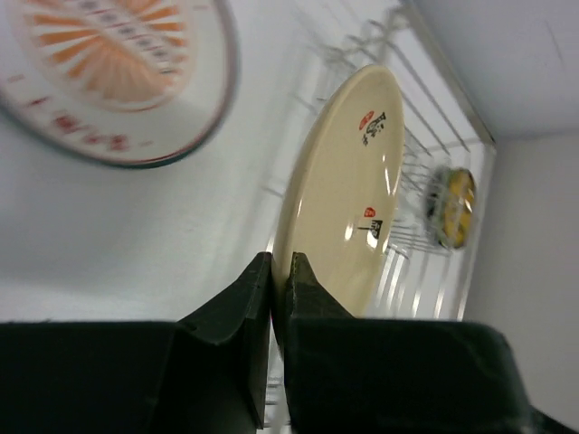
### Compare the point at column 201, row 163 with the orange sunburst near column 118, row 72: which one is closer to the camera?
The orange sunburst near column 118, row 72

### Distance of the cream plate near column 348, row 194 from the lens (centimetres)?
About 20.1 centimeters

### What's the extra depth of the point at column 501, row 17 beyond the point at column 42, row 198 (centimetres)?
About 33.6 centimeters

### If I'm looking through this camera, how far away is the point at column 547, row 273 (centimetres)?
About 76.2 centimeters

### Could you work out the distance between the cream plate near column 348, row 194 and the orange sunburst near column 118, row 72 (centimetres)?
About 17.9 centimeters

